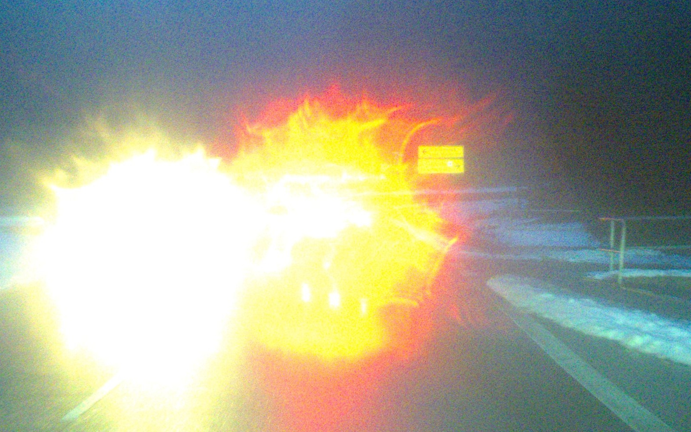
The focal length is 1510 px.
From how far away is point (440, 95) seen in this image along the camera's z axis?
238 ft

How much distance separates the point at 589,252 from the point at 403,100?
3745 centimetres

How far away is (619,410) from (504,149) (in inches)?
2443

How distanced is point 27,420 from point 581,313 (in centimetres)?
892

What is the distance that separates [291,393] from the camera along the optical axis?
1208 cm

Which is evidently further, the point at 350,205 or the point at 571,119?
the point at 571,119

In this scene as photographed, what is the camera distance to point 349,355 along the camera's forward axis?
15.0m

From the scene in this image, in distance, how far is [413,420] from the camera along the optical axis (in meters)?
10.6

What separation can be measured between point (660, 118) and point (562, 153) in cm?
346

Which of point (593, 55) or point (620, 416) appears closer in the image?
point (620, 416)

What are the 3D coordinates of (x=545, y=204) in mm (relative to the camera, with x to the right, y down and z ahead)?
(7313, -405, 55267)

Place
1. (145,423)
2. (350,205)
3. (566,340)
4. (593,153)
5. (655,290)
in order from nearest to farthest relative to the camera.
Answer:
1. (145,423)
2. (566,340)
3. (655,290)
4. (350,205)
5. (593,153)

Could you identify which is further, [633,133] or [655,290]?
[633,133]

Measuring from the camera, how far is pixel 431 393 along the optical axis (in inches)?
463

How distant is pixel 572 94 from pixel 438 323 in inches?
1490

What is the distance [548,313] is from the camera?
19.0 m

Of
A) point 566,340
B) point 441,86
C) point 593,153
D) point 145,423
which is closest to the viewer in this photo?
point 145,423

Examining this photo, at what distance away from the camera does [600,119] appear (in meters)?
36.3

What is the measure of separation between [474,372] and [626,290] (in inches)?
1996

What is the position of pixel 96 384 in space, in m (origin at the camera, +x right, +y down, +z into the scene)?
(-2.08, 1.40, 12.59)

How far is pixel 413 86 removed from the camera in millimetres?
72672

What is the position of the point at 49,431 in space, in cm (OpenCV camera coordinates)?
(-200, 144, 1018)

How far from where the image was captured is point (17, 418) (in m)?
10.9
